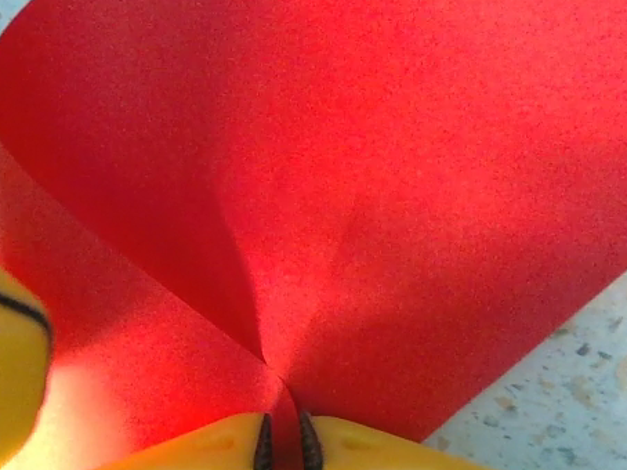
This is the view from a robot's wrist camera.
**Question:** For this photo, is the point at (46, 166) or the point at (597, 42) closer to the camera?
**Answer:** The point at (597, 42).

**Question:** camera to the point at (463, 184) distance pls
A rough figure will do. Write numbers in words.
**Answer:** Eight centimetres.

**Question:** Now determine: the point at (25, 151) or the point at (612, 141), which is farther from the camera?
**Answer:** The point at (25, 151).

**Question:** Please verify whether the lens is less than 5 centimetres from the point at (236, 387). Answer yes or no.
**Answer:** No.

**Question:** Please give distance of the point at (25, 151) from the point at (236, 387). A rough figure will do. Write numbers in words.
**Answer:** Six centimetres.

